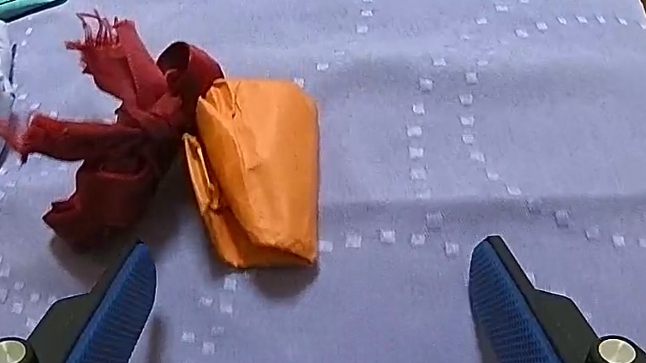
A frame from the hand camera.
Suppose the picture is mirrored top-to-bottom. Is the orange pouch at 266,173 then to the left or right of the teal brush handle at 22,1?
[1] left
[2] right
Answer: 2
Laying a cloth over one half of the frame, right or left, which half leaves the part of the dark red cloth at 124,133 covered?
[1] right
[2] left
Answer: 2
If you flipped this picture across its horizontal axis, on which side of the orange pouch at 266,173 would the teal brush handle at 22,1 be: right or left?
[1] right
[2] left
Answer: 2
